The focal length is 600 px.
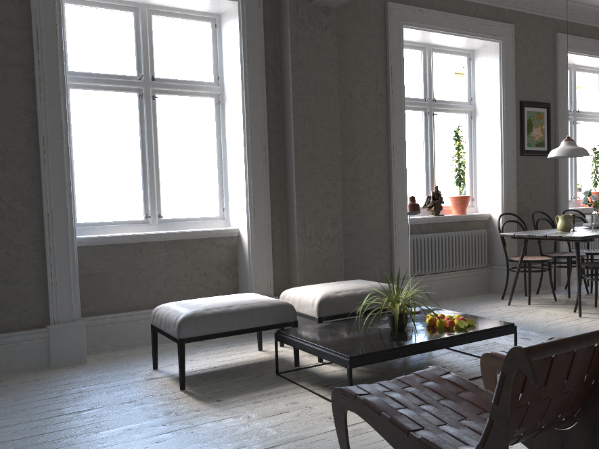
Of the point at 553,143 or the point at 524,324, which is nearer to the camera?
the point at 524,324

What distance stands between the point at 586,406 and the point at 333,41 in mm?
3960

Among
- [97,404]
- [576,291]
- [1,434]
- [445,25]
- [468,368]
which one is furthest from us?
[576,291]

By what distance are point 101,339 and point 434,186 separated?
378 centimetres

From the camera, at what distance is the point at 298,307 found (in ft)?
14.2

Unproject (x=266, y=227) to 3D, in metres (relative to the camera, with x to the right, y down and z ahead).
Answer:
(-0.28, 0.03, 5.09)

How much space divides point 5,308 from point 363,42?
12.3 ft

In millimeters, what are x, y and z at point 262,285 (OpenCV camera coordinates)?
(-309, 514, 5086)

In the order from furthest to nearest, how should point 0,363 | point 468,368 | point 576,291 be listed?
1. point 576,291
2. point 0,363
3. point 468,368

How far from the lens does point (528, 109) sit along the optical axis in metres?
6.74

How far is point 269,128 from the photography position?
5.12m

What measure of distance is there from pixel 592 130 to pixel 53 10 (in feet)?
41.8

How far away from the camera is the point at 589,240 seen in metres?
5.24

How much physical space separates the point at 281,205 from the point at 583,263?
2.90 m

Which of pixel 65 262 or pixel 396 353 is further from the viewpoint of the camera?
pixel 65 262

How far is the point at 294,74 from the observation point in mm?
5002

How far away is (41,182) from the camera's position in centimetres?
422

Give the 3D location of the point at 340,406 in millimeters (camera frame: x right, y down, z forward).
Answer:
(165, 724, 2372)

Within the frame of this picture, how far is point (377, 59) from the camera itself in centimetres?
568

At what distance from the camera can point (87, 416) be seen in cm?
325

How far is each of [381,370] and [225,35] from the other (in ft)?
10.3

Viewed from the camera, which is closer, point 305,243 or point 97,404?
point 97,404

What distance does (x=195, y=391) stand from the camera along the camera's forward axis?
3.60 metres
